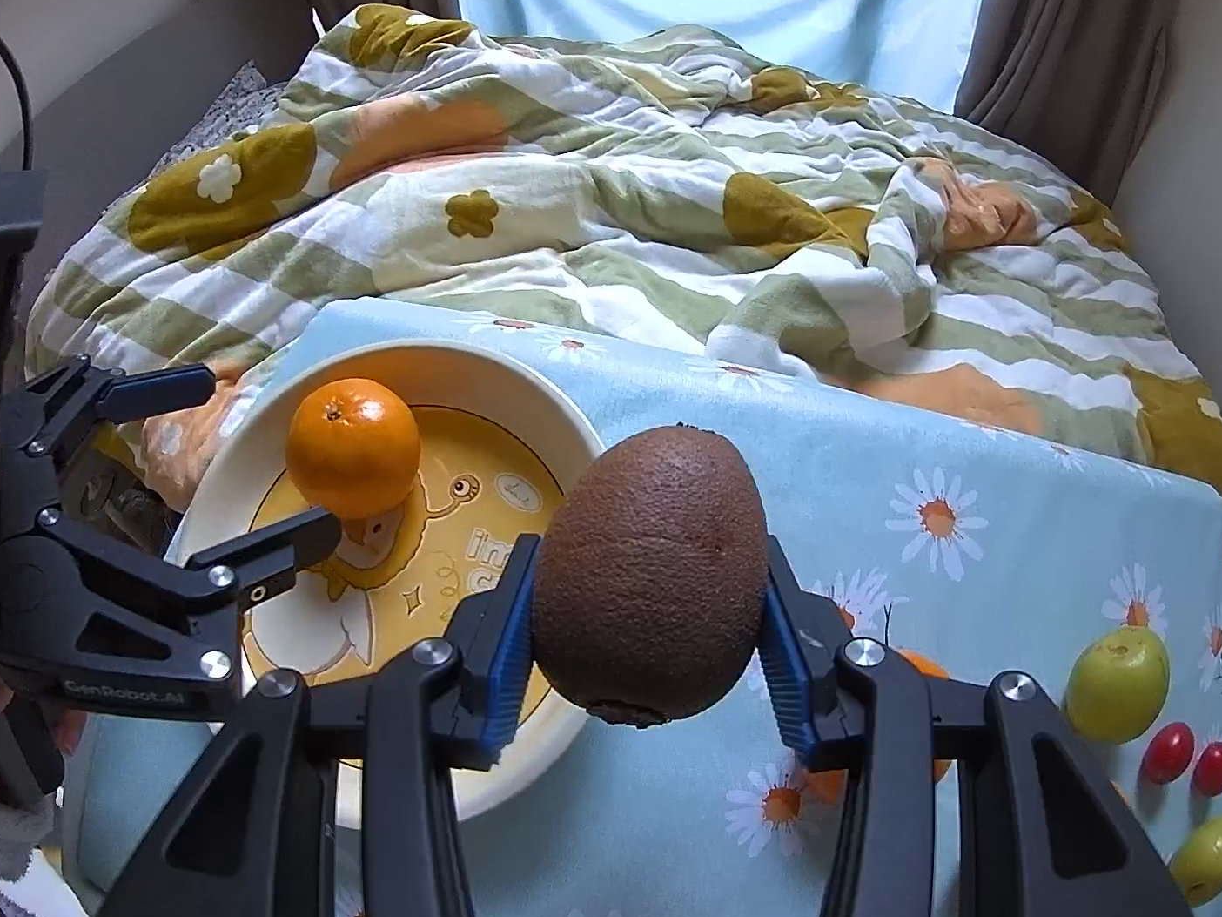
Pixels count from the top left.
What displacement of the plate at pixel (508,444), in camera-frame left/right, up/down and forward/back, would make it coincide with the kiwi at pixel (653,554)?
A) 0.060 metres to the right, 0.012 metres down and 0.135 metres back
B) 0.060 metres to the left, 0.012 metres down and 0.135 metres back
A
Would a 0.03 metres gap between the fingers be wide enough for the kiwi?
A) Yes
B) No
B
